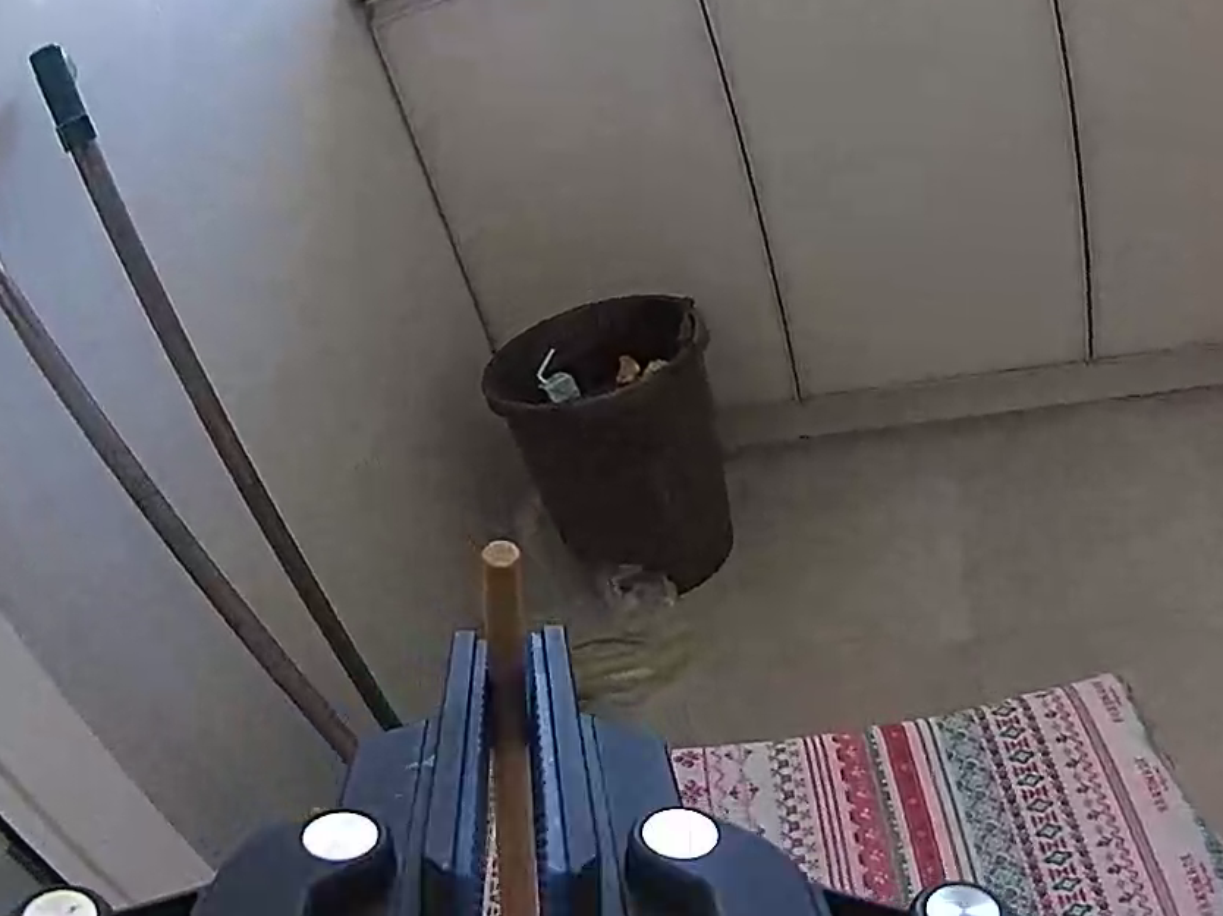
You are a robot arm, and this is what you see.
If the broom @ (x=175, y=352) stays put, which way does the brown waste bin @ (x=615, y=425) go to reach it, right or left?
Left.

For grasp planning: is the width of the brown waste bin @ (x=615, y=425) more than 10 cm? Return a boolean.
True

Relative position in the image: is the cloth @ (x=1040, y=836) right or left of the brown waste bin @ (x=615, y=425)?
Right.

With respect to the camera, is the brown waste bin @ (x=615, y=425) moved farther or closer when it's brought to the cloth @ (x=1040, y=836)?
Closer.

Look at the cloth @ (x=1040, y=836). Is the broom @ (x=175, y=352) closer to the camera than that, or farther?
Farther.

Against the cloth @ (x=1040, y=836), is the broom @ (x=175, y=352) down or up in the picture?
Up.

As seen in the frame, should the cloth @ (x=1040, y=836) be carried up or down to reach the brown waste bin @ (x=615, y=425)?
Up.

